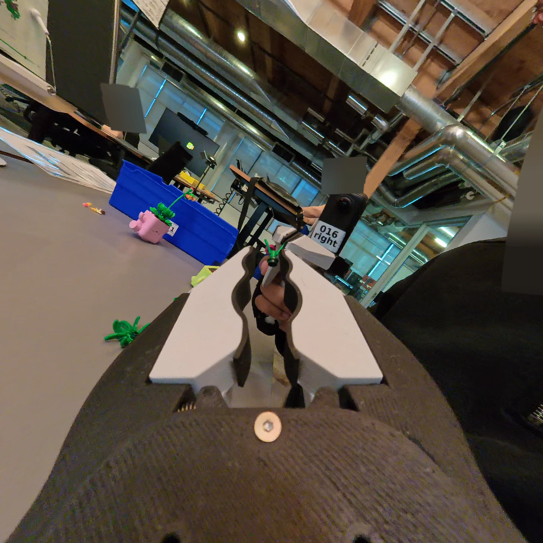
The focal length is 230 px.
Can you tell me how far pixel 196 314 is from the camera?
0.277 ft

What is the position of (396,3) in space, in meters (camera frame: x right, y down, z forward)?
(1.288, -2.767, 2.350)

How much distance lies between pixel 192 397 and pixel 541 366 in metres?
0.267

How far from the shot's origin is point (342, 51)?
2.196 meters

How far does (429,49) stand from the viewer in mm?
2164

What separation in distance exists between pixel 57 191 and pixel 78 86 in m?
0.181

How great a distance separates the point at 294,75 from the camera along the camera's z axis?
386.3 centimetres

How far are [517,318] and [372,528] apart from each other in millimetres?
277

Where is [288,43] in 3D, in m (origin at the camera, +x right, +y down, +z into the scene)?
(0.250, -3.384, 3.385)

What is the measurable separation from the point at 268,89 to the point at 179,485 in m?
5.595

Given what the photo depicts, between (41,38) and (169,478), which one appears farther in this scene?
(41,38)

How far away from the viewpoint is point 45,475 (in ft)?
0.362

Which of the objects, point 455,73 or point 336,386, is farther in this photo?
point 455,73

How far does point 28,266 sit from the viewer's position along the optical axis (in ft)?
0.710

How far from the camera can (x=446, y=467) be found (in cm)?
4.8

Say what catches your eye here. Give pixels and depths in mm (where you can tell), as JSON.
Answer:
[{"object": "blue bin", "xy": [176, 217]}, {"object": "grey table", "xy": [58, 279], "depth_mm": 225}]

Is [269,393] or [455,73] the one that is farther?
[455,73]

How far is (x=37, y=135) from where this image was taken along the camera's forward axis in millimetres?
1830
